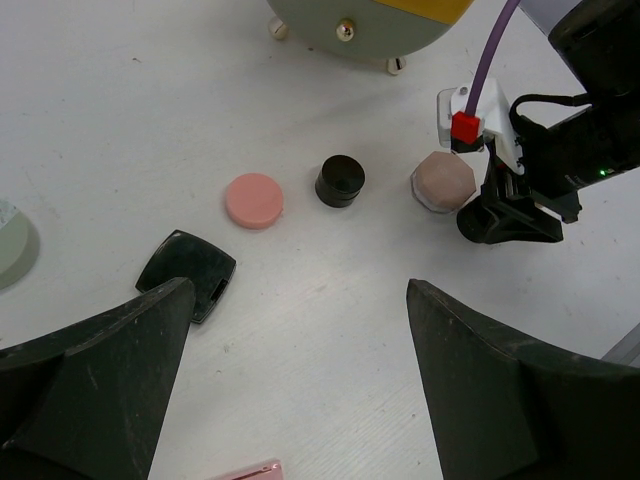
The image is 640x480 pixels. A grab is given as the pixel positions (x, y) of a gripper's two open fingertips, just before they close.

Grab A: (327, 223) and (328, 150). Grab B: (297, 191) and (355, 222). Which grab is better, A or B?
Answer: A

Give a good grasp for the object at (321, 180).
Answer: [[308, 172], [364, 201]]

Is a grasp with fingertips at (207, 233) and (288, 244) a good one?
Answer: No

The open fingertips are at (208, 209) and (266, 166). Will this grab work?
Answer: No

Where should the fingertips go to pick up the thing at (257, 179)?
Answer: [[215, 196], [292, 210]]

